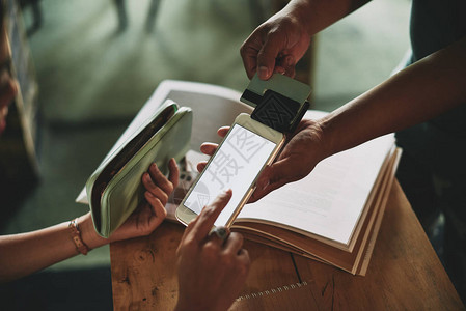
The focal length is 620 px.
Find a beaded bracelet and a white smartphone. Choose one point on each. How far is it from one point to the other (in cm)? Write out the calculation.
Beaded bracelet: pixel (78, 237), depth ≈ 80.0 cm
White smartphone: pixel (233, 169), depth ≈ 75.7 cm
Offset across the image ≈ 21.9 cm
Depth offset = 80.0 − 75.7 = 4.3 cm
Straight-line distance = √(offset across the image² + depth offset²) = √(21.9² + 4.3²) = 22.3 cm
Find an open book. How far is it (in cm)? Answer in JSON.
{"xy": [298, 205], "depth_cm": 77.9}
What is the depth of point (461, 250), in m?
0.88
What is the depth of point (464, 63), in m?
0.73
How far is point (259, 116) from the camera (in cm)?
76.7
